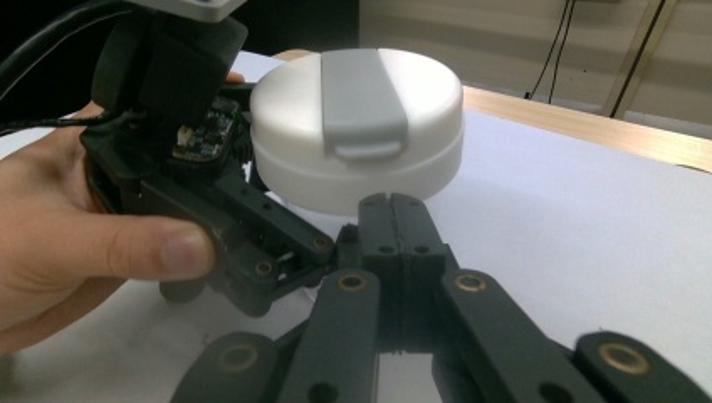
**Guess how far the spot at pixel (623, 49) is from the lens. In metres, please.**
It's roughly 1.151m from the lens.

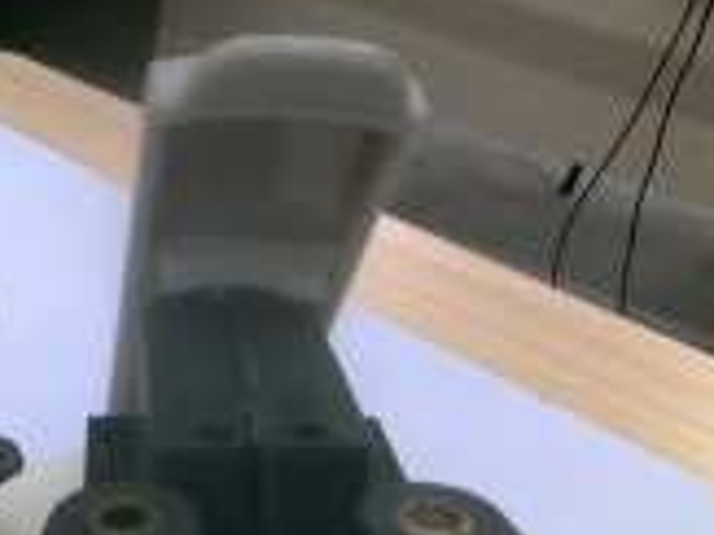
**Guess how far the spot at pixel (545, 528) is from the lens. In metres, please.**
It's roughly 0.304m from the lens.

